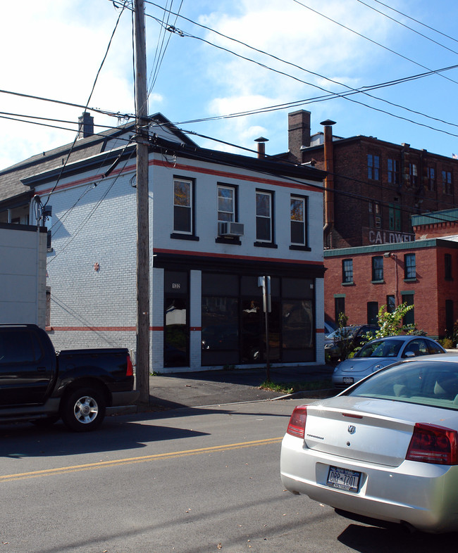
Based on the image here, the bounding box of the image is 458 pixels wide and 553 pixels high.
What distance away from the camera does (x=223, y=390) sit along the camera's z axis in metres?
16.9

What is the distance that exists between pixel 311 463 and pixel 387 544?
91 centimetres

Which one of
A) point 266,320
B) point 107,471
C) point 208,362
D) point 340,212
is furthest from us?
point 340,212

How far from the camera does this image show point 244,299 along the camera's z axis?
72.2 feet

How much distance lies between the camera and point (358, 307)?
40875 millimetres

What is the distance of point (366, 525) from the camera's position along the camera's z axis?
5.57 m

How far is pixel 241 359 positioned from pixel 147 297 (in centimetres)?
834

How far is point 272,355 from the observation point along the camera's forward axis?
22594 millimetres

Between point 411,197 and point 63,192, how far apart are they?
3485 centimetres

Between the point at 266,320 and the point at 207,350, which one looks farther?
the point at 207,350

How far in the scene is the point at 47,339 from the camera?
10.7 meters

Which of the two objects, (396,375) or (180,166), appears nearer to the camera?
(396,375)

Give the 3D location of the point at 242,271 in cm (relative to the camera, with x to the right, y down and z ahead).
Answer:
(47, -16, 2195)

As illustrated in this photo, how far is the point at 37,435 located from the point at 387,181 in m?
42.8

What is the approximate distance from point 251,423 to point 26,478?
5441 millimetres

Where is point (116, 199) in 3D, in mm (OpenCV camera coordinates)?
(-3902, -2679, 21234)

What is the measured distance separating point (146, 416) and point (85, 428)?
2431 mm

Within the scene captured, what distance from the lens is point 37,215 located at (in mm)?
24453

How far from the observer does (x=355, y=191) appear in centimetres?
4803

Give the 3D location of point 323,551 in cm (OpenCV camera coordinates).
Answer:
(75, 220, 488)

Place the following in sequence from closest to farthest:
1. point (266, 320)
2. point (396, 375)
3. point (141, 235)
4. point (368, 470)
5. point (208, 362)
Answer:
point (368, 470), point (396, 375), point (141, 235), point (266, 320), point (208, 362)

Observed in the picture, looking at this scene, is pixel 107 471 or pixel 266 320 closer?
pixel 107 471

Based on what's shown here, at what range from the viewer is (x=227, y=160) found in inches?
847
